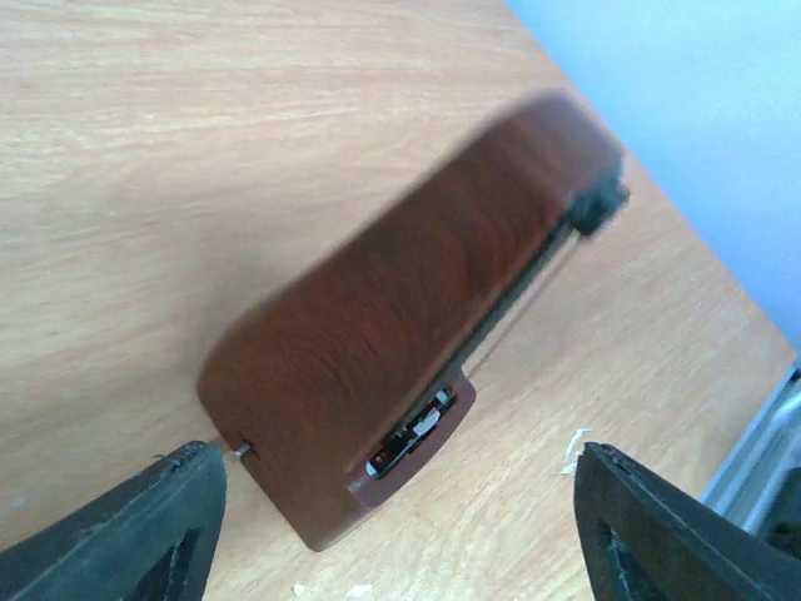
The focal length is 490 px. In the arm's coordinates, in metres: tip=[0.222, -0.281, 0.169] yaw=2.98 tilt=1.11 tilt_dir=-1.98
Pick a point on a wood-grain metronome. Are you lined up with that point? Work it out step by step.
Wood-grain metronome: at (341, 387)
Going straight down, the gripper lands at: (238, 556)
Offset right in the image ≈ 0.006 m
Offset up in the image ≈ 0.039 m
Image right, in the arm's axes = (cos(yaw), sin(yaw)) = (cos(2.98), sin(2.98)) = (-0.987, 0.161)
Image up, in the arm's axes = (-sin(yaw), cos(yaw)) = (-0.161, -0.987)
Move = offset right × image right + offset up × image up = 0.006 × (-0.987, 0.161) + 0.039 × (-0.161, -0.987) = (-0.012, -0.038) m
Target = tip + move = (0.222, -0.281) + (-0.012, -0.038) = (0.210, -0.319) m
Distance to move = √((-0.012)² + (-0.038)²) = 0.040 m
Lined up (within 0.02 m)? 0.040 ≥ 0.02, so no
